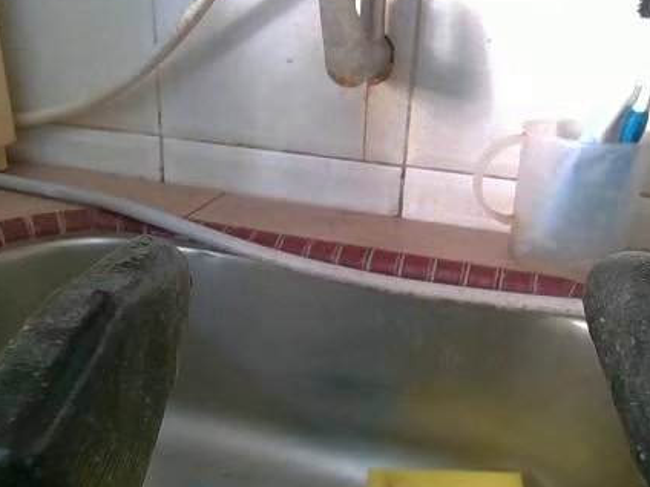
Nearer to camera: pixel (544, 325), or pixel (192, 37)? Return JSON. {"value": "pixel (544, 325)"}
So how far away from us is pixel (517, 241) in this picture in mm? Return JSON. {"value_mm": 358}
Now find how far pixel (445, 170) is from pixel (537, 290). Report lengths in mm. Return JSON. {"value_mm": 111}
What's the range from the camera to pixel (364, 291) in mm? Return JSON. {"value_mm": 353}
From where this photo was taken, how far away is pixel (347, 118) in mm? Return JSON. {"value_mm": 416}
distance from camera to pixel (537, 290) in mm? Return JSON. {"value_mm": 333}
